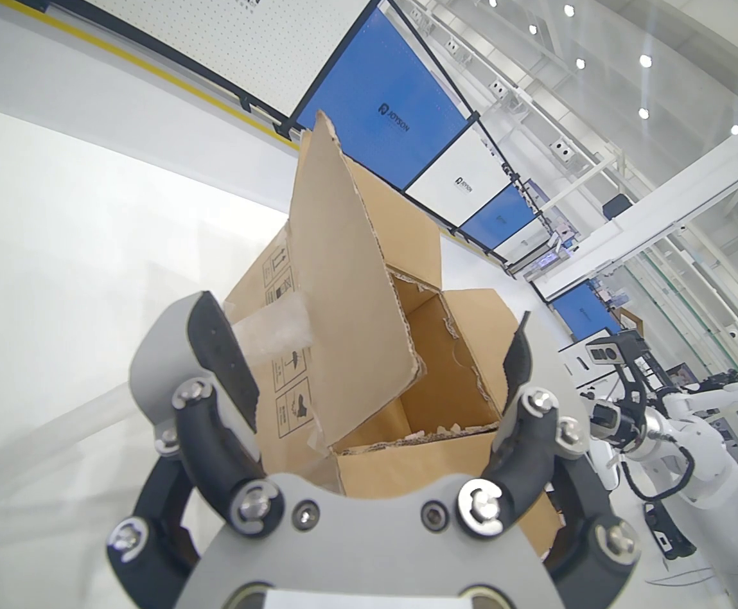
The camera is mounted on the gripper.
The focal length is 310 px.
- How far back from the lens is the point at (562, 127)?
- I'd say 540 centimetres.
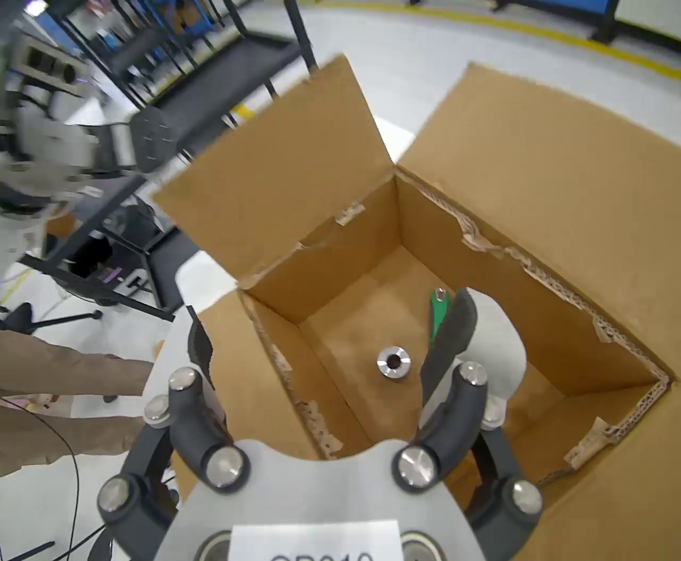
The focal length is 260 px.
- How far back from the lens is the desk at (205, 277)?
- I'd say 54 centimetres.
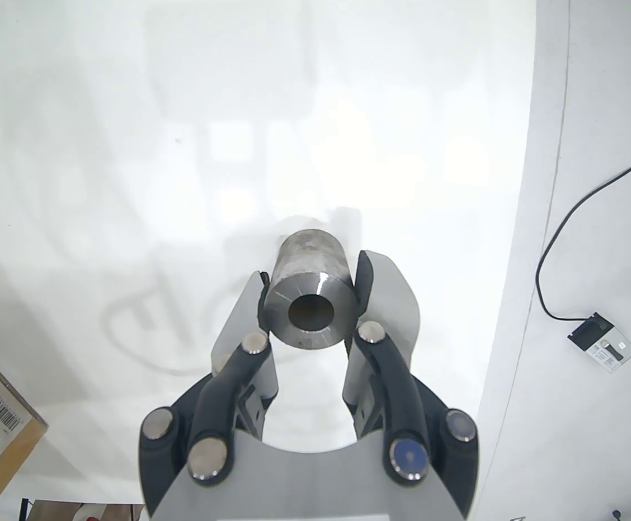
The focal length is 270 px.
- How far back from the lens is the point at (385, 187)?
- I'd say 13 centimetres.
